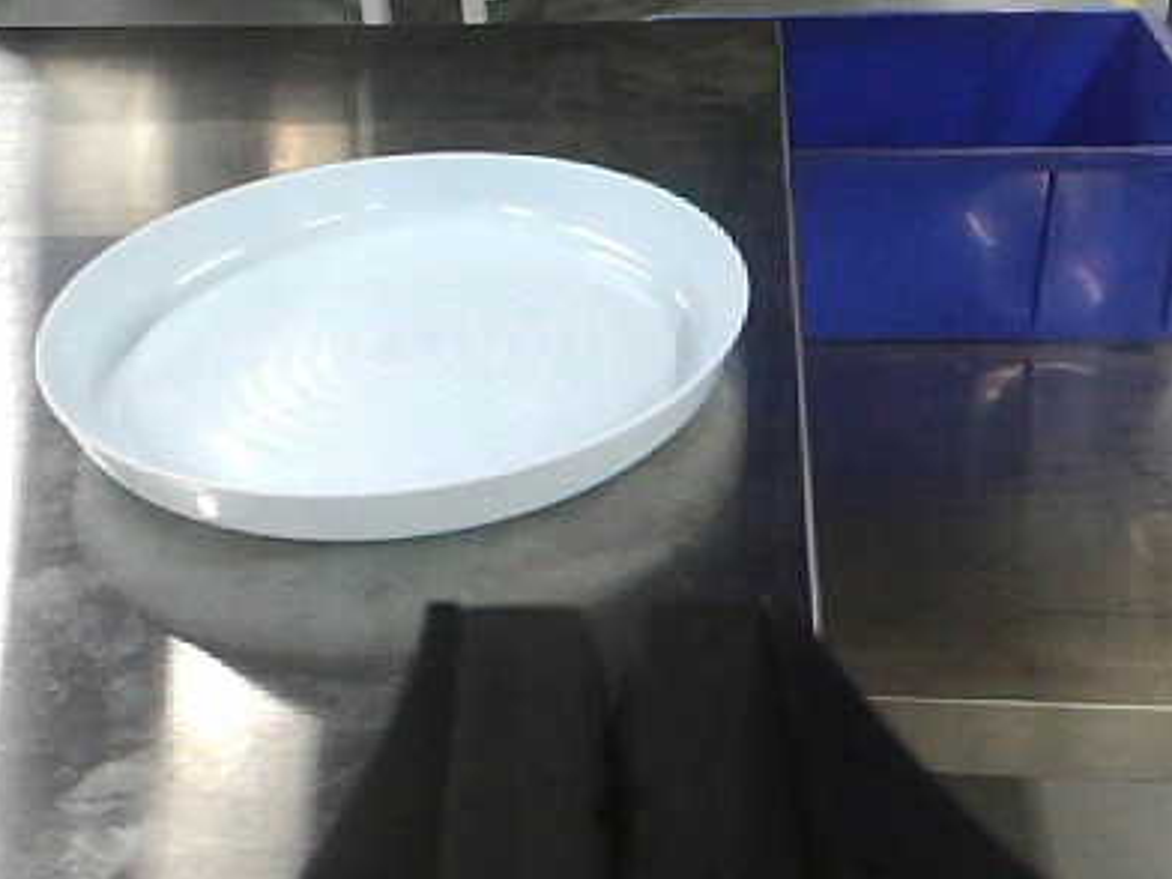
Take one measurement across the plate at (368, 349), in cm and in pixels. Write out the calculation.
True size ≈ 17.7 cm
Endpoints: (41, 388), (745, 306)
Size in the image = sqrt((745 - 41)^2 + (388 - 306)^2) = 709 px
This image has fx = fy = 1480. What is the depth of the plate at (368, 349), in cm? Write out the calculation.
Depth = focal length * true size / size in the image = 1480 * 17.7 / 709 = 36.9 cm
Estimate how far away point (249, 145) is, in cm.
54.0
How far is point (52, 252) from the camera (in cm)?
47.2
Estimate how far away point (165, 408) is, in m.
0.386
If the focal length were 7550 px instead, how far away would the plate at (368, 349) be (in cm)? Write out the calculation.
Depth = focal length * true size / size in the image = 7550 * 17.7 / 709 = 188.5 cm
